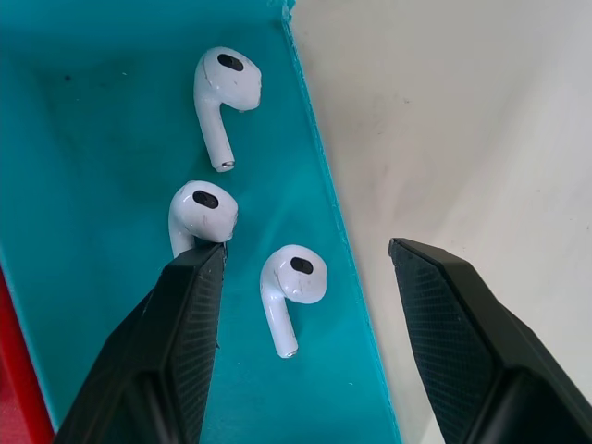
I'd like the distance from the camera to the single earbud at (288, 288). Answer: around 9.9 cm
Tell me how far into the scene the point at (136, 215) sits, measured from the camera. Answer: around 10.9 cm
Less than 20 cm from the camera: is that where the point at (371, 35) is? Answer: yes
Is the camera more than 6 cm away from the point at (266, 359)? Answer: yes
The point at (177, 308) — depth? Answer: around 6.6 cm
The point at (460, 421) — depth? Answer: around 6.7 cm
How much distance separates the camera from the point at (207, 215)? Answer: around 9.0 cm
